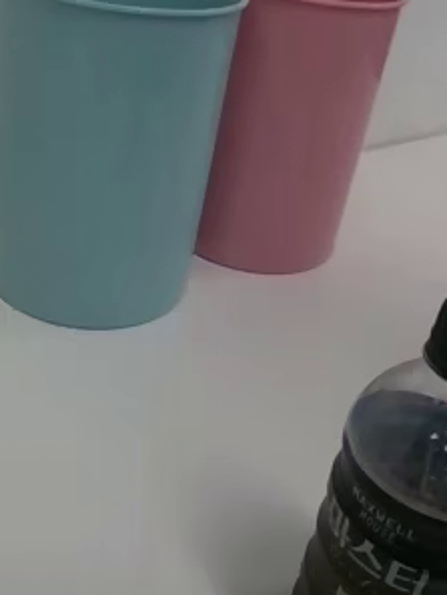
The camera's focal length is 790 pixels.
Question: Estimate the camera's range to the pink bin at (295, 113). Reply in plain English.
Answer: It's roughly 561 millimeters from the lens.

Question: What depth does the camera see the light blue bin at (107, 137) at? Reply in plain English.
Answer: Approximately 459 millimeters.

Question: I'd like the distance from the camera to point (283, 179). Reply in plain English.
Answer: The camera is 590 millimeters from point (283, 179).

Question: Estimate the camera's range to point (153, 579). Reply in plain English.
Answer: It's roughly 387 millimeters from the lens.

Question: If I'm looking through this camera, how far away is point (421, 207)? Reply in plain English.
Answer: About 802 millimeters.

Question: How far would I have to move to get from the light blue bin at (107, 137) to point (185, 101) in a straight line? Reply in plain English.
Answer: Best guess: 53 millimeters.

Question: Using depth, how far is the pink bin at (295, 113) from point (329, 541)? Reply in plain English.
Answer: Roughly 326 millimeters in a straight line.

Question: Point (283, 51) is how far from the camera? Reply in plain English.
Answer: Close to 533 millimeters.

